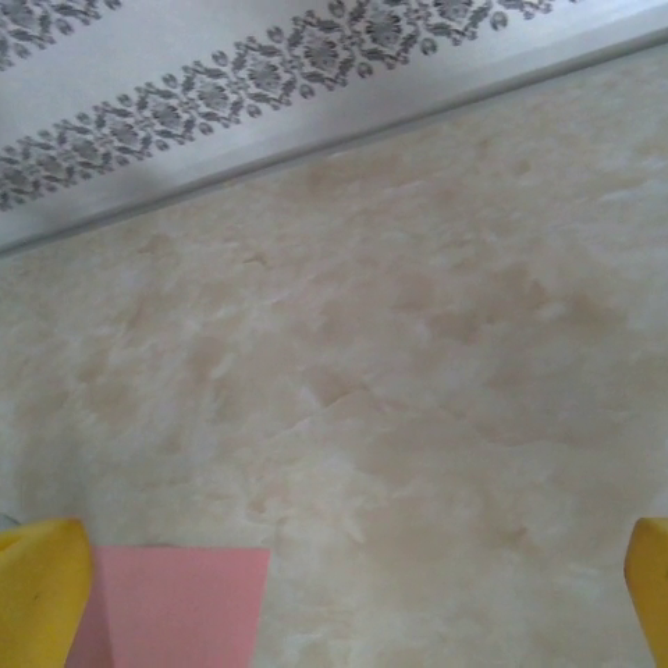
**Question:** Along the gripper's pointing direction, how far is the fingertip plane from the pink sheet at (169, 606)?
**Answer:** 0.15 metres.

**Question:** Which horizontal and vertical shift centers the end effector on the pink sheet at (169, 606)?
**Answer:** Left 0.11 metres, then down 0.21 metres.

